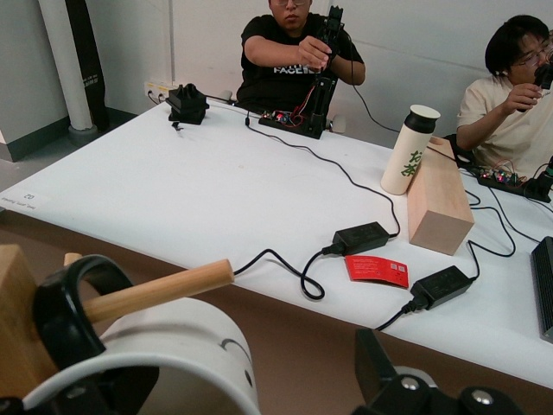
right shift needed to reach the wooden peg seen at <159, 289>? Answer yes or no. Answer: no
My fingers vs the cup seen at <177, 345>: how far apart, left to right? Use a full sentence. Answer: The horizontal offset in the image from the tool tip to the cup seen at <177, 345> is 0.028 metres left.
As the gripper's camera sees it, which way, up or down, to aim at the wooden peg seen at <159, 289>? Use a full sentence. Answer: Pointing the TCP at the wooden peg seen at <159, 289> means moving it in the image up.
